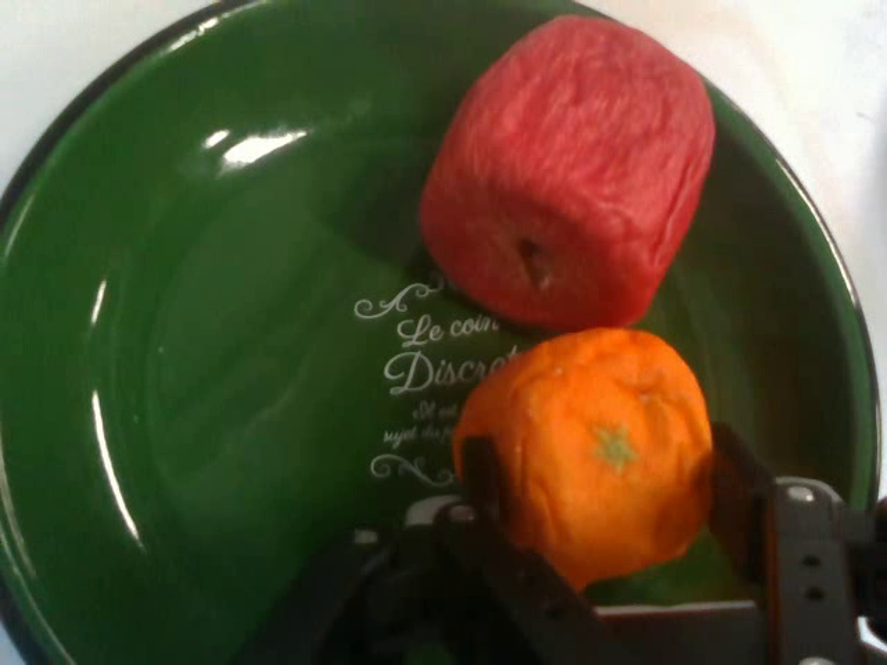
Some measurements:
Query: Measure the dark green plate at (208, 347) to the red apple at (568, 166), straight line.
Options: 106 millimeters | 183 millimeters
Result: 106 millimeters
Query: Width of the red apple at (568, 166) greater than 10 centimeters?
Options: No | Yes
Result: No
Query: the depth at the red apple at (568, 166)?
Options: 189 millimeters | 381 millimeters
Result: 189 millimeters
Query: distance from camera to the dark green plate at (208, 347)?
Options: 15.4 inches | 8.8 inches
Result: 8.8 inches
